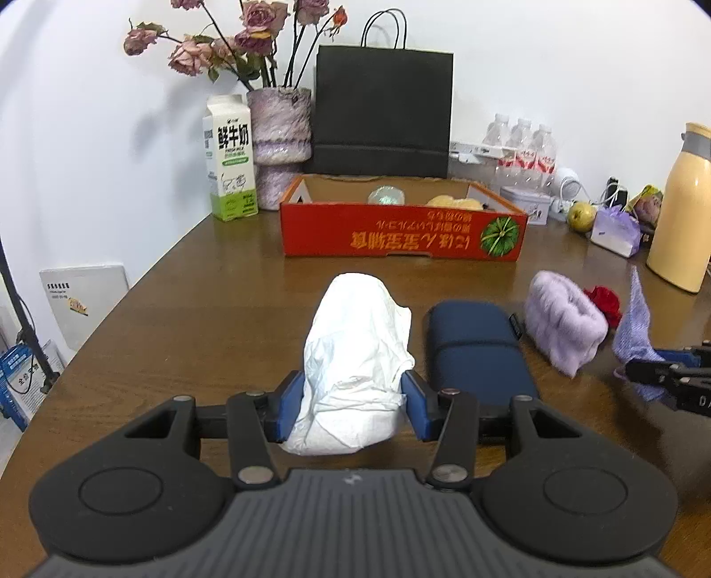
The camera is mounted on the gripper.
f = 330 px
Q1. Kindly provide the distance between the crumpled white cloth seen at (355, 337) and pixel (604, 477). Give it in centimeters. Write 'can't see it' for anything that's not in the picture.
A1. 12.2 centimeters

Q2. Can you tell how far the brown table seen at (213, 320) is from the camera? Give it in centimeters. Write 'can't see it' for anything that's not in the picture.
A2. 29.1 centimeters

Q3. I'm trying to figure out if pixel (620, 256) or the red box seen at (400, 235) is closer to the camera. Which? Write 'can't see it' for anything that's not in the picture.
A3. the red box seen at (400, 235)

